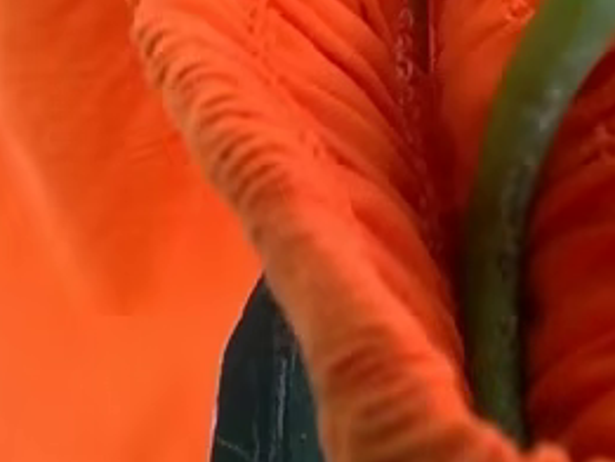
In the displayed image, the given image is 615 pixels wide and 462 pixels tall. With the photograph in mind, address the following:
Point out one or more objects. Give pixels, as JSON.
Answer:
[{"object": "gathered waistband", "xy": [305, 36]}]

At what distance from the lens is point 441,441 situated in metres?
0.062

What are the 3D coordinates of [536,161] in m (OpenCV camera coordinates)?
(0.020, -0.006, 0.079)

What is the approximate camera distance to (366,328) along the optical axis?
0.067 metres

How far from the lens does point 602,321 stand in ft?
0.259

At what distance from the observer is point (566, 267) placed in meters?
0.081

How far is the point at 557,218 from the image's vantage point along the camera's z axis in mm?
81

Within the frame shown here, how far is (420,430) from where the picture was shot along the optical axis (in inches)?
2.48

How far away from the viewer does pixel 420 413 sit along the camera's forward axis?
0.208 ft

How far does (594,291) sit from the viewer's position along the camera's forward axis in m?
0.080
